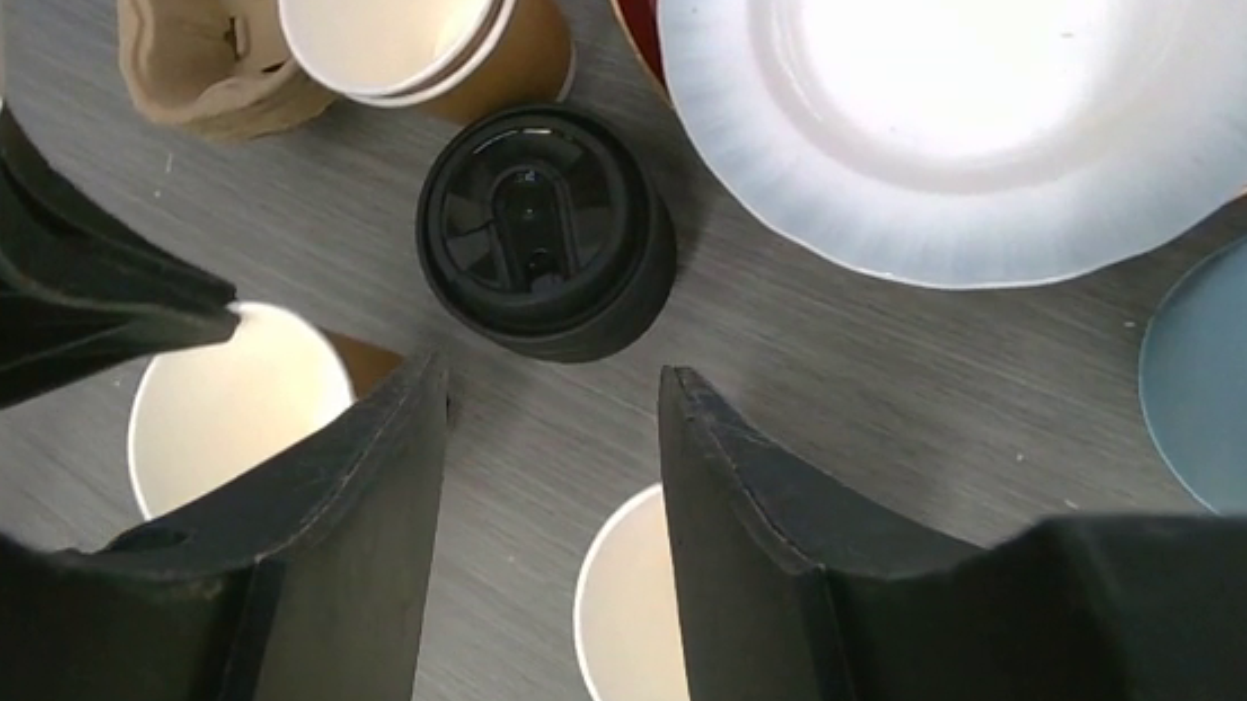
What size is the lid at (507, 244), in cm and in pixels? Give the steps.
Actual size ~ 8.3 cm
Edges: (448, 304), (614, 138)
Size in the image = sqrt((614 - 448)**2 + (304 - 138)**2) = 235 px
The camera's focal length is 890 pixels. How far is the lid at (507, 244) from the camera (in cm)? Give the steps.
Distance from the camera = focal length * actual size / size in the image = 890 * 8.3 / 235 = 31.4 cm
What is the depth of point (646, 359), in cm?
35.8
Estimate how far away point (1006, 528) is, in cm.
30.4
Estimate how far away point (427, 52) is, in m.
0.39
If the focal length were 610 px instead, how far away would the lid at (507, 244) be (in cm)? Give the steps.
Distance from the camera = focal length * actual size / size in the image = 610 * 8.3 / 235 = 21.5 cm
